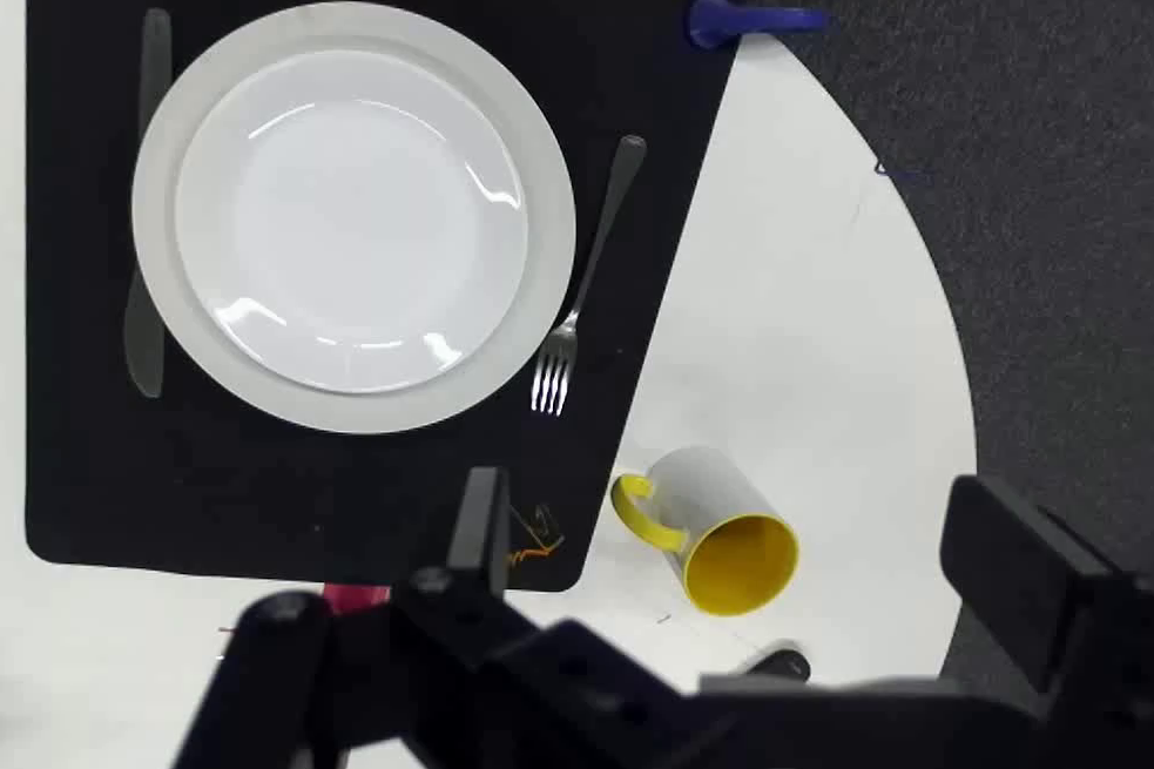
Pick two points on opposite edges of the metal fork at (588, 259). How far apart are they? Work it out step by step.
Real span: about 18.7 cm
Endpoints: (540, 411), (629, 135)
Span in pixels = sqrt((629 - 540)^2 + (411 - 135)^2) = 290 px
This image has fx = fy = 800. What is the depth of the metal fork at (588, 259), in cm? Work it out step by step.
Distance from the camera = focal length * real span / span in pixels = 800 * 18.7 / 290 = 51.6 cm
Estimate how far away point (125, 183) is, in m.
0.44
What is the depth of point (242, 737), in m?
0.09
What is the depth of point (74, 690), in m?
0.56
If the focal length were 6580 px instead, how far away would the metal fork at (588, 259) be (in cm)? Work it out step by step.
Distance from the camera = focal length * real span / span in pixels = 6580 * 18.7 / 290 = 424.3 cm
